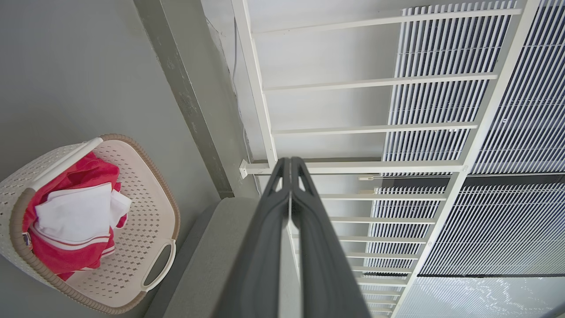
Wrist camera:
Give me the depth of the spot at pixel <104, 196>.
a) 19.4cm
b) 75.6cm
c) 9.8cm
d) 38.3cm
d
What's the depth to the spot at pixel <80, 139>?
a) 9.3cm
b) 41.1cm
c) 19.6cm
b
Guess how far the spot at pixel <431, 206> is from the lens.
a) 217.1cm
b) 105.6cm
b
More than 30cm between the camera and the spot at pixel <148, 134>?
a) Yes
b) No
a
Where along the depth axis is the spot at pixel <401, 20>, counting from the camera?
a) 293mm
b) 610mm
b
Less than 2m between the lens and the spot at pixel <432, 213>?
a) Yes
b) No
a
